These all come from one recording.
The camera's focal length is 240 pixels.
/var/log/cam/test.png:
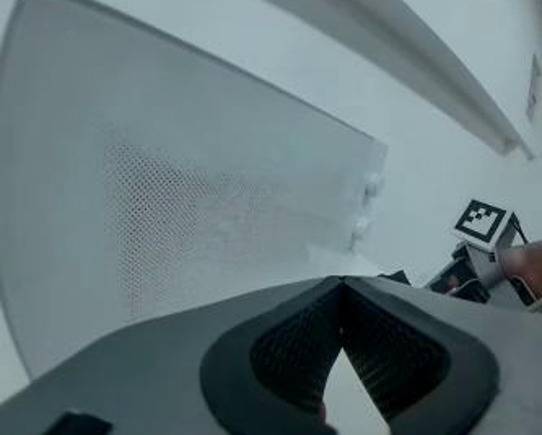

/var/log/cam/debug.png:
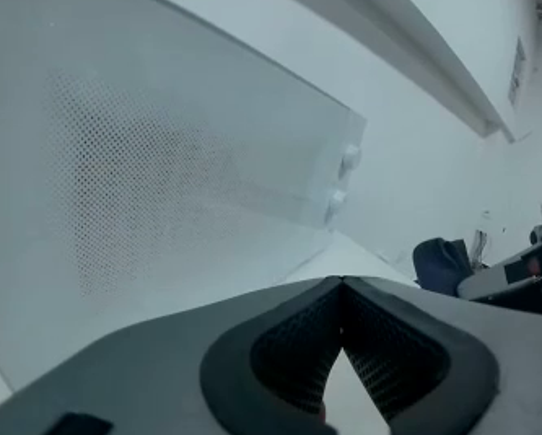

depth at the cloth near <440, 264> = 226 millimetres
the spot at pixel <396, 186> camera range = 1096 millimetres
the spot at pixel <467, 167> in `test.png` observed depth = 1173 millimetres
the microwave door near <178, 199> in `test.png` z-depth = 138 millimetres
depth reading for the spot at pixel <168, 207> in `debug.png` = 158 millimetres
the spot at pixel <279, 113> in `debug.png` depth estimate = 197 millimetres
